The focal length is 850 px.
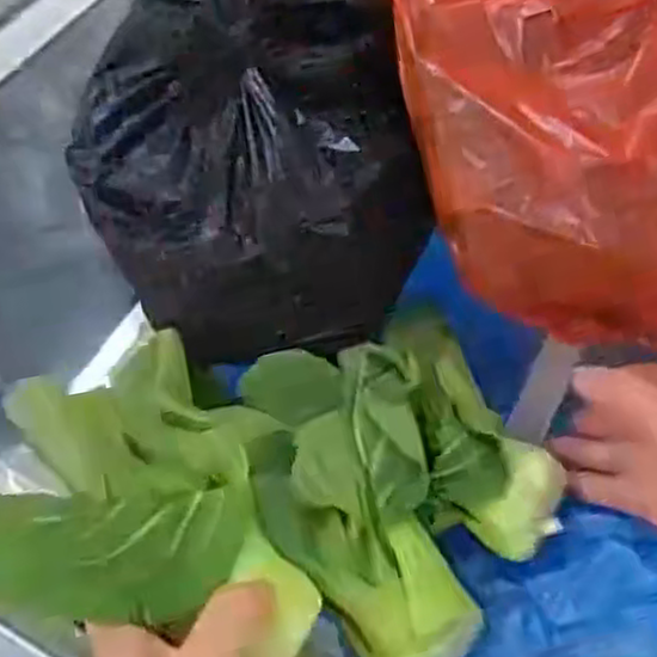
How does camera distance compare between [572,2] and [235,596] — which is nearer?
[235,596]

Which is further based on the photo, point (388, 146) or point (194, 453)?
point (388, 146)

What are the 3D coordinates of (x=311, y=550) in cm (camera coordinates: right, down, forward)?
(-0.7, 9.9, 39.5)

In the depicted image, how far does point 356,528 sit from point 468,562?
5.7cm

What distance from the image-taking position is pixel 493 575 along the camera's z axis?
0.403 m

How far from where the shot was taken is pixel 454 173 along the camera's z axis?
0.420m

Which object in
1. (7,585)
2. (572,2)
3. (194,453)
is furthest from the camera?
(572,2)

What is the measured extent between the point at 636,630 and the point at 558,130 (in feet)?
0.781

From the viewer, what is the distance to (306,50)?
0.468 meters

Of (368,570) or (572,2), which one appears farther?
(572,2)

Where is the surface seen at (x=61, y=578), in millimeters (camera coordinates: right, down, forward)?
(-103, 96, 349)

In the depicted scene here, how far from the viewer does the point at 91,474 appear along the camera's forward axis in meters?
0.368

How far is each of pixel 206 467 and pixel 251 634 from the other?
0.074 meters

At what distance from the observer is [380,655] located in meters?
0.381

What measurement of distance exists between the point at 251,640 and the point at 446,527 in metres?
0.106

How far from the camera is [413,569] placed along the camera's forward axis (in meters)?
0.390

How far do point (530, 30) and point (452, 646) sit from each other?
0.317 metres

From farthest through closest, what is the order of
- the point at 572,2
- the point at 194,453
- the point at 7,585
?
the point at 572,2 → the point at 194,453 → the point at 7,585

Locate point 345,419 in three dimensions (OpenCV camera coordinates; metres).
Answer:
(0.009, 0.044, 0.419)

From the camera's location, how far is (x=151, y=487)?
372mm

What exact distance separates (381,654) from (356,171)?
24.4 cm

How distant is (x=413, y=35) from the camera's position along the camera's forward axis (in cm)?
45.7

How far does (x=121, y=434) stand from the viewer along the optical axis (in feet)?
1.245
